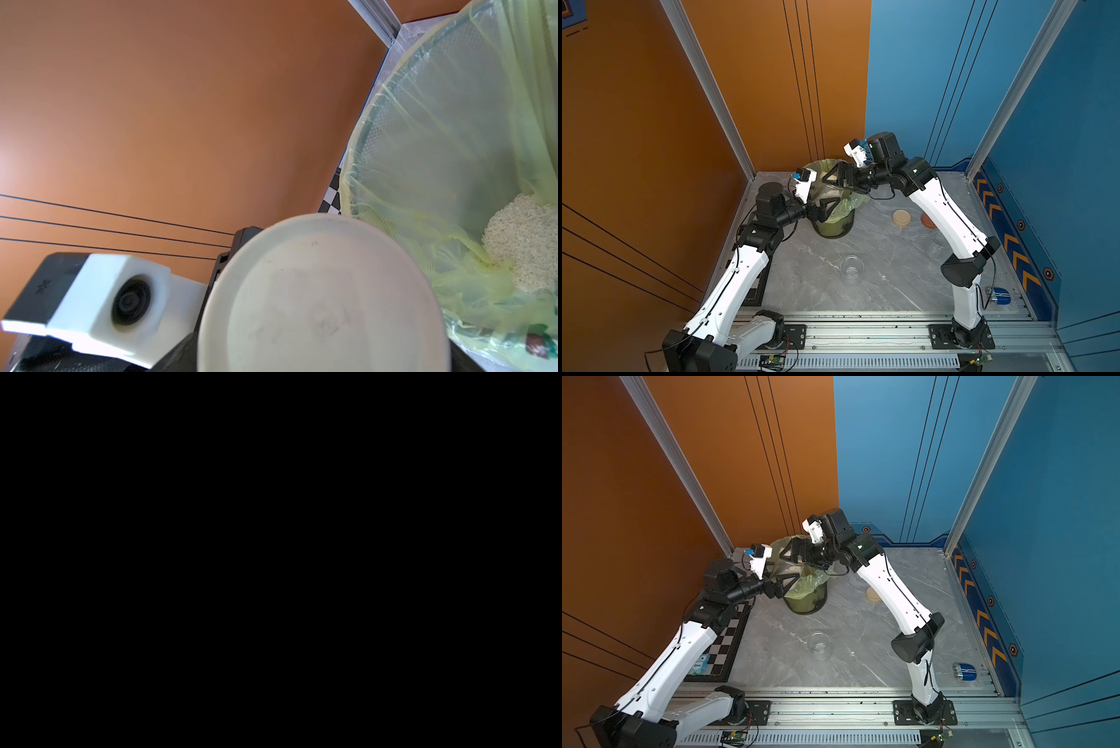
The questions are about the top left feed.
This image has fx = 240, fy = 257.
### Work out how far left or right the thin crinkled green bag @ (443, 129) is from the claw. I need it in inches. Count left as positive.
-5.4

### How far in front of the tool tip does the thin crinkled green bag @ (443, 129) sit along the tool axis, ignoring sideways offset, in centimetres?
21.2

